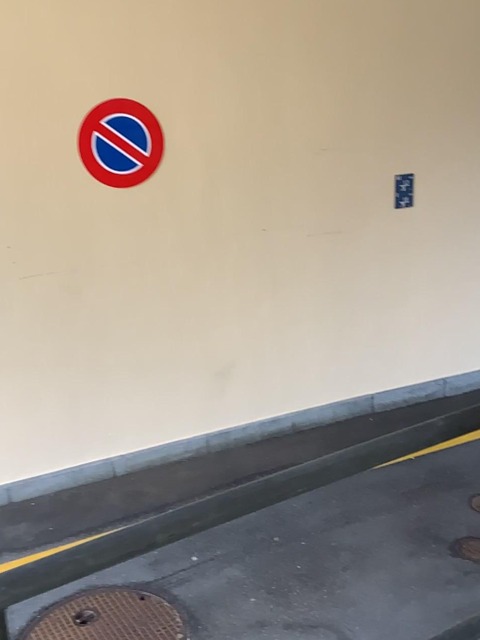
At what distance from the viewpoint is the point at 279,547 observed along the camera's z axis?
4.21 metres

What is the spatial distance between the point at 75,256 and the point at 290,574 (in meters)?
2.11

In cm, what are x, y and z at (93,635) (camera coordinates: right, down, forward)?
(-66, 143, 368)

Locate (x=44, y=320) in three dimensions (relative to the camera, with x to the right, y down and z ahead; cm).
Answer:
(-113, 0, 466)

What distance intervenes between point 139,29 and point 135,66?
203 mm

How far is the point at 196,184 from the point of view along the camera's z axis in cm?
480

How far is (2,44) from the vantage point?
13.6 ft

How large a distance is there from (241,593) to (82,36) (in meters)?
2.99

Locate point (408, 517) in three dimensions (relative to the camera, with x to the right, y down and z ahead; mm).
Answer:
(917, 1075, 4397)

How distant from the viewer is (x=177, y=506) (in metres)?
1.13

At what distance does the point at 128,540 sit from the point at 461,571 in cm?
322

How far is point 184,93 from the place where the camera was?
182 inches

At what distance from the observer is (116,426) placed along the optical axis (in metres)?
5.01

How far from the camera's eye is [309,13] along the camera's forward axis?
4777 mm

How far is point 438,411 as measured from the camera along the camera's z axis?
1.34 meters

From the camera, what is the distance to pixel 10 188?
4374 millimetres
